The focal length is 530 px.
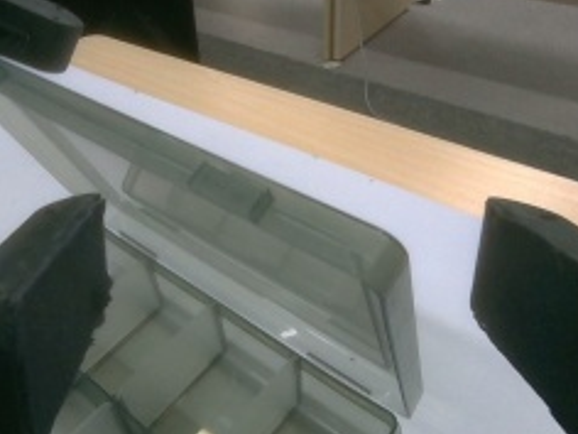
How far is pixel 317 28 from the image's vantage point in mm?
2109

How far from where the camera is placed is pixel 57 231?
3.09 inches

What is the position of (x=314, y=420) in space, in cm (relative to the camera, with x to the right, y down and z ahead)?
(1.1, 9.5, 25.7)

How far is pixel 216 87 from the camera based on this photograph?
531 millimetres

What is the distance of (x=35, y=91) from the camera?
0.162 meters

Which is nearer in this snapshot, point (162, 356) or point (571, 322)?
point (571, 322)

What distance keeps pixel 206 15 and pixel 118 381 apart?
223.5 centimetres

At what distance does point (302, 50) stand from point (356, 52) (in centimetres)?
20.3

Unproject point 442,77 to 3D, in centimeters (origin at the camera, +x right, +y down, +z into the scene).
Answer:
(50.7, -46.9, 180.6)

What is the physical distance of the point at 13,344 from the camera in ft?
0.205

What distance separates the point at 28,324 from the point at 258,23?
2280 millimetres

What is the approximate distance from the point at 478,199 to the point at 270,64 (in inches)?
64.46

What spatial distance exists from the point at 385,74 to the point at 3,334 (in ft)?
6.140

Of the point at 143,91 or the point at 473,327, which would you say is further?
the point at 143,91

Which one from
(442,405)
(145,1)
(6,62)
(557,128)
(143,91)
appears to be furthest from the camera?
(557,128)

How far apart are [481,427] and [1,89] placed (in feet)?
0.807

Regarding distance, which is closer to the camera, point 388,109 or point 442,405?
point 442,405

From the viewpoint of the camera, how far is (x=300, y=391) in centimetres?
25.2

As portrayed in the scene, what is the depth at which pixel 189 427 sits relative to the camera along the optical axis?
253 millimetres

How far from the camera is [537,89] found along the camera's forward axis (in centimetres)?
173.6

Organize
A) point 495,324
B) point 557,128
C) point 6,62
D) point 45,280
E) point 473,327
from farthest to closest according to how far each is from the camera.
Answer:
point 557,128
point 473,327
point 6,62
point 495,324
point 45,280

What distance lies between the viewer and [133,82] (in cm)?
54.0

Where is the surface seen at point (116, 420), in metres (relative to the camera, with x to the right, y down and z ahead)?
(-0.074, 0.087, 0.226)
